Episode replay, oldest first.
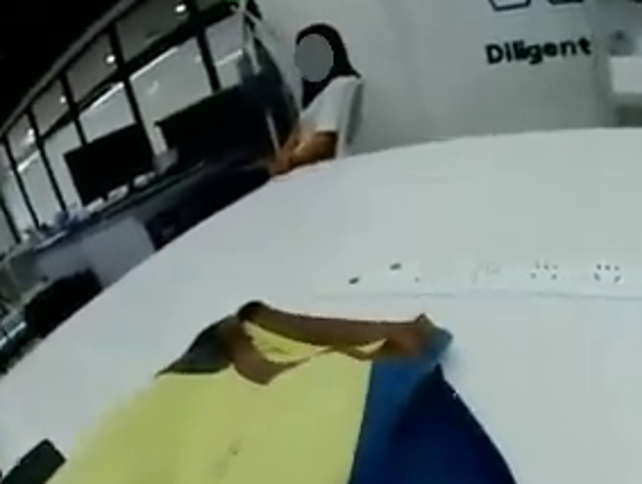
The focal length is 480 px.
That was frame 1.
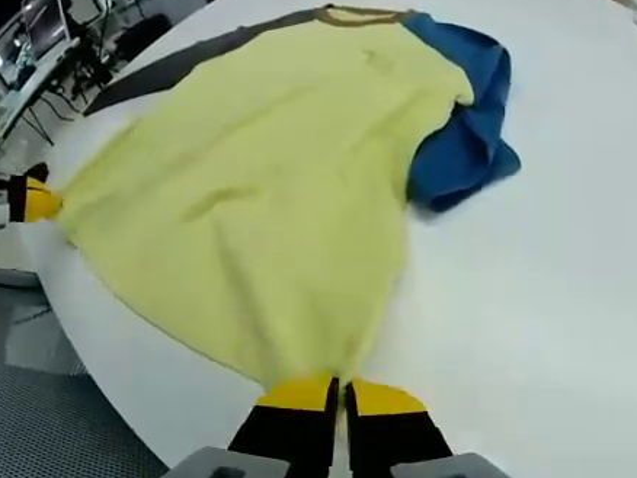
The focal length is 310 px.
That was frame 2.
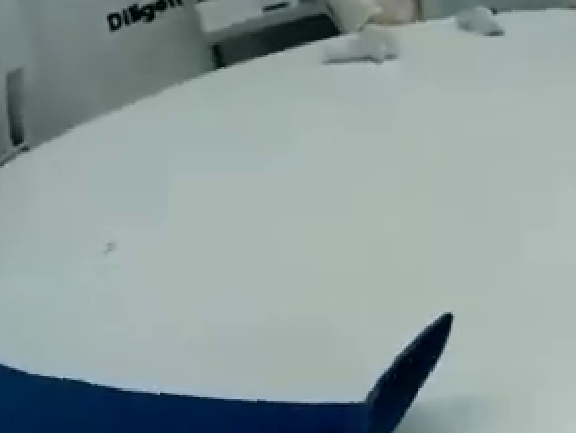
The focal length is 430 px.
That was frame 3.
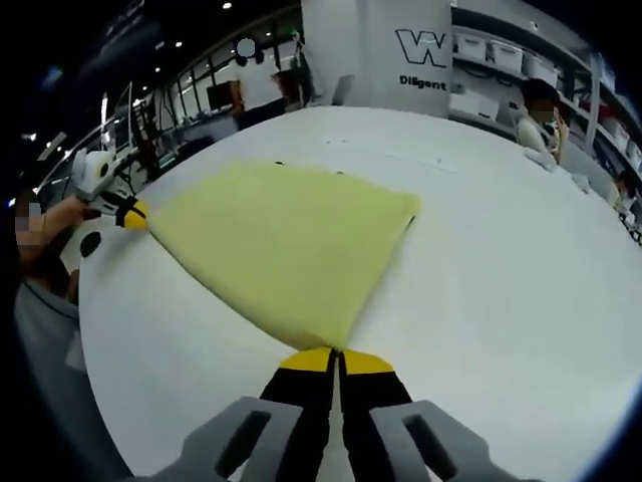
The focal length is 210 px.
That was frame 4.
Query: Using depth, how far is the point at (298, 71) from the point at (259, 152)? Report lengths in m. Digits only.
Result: 2.24
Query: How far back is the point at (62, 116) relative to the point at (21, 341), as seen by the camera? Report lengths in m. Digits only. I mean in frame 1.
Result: 1.09
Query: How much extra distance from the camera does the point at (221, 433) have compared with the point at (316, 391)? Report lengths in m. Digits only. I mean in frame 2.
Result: 0.05
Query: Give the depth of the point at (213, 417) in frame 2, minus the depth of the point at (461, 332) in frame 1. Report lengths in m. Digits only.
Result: -0.11
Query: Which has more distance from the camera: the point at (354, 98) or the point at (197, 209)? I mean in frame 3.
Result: point at (354, 98)
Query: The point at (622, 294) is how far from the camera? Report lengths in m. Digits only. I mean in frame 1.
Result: 0.24
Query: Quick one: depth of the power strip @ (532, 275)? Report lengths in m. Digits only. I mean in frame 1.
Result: 0.30
